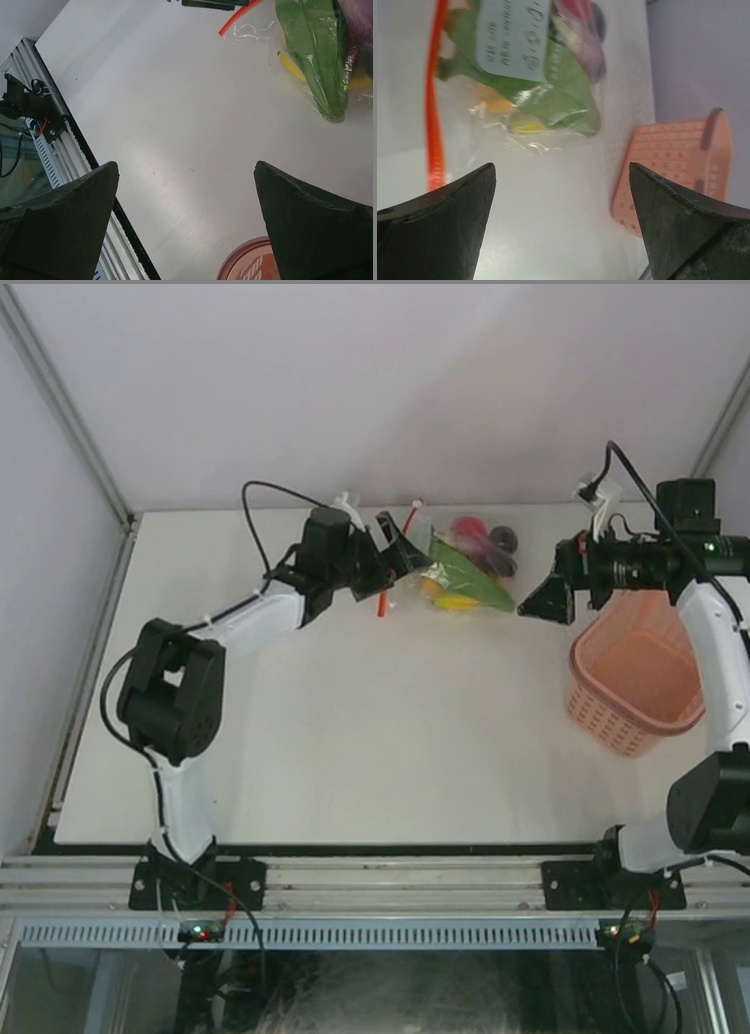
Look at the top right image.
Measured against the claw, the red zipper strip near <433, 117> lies left.
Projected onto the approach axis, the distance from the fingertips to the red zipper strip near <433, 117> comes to 3.7 centimeters.
